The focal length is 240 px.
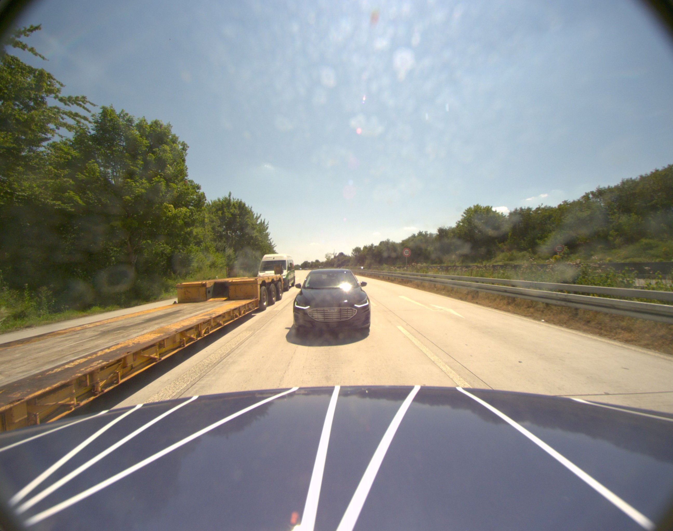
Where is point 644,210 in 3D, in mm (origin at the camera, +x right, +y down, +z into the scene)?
(23516, -4404, 18102)

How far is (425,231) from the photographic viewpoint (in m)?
59.6

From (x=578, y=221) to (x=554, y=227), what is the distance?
3.19 meters

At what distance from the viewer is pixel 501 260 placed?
1156 inches

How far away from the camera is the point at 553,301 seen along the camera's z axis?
6.11 metres

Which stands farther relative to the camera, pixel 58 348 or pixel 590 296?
pixel 590 296

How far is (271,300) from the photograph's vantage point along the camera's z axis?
9.59 metres

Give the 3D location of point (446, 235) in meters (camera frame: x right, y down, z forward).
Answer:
(20.92, -6.27, 45.38)

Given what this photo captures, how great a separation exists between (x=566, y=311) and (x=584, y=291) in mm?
1134

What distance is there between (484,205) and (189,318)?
144 ft

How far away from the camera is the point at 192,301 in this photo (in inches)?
309

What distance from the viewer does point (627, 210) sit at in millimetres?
19888

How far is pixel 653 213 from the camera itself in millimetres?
17397

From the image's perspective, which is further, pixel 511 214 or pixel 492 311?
pixel 511 214

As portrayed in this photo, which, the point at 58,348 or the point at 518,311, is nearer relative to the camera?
the point at 58,348

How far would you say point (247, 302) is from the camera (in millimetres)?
7893

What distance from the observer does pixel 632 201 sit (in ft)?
63.1

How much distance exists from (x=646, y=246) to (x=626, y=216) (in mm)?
3233

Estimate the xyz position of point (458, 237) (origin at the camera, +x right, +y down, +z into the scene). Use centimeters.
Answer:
(2090, -526, 4081)

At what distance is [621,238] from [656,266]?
17.1 feet

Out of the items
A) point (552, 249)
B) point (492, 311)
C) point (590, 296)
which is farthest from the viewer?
point (552, 249)

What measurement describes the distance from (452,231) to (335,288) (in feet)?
138

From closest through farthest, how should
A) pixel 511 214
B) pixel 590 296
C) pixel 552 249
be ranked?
pixel 590 296
pixel 552 249
pixel 511 214
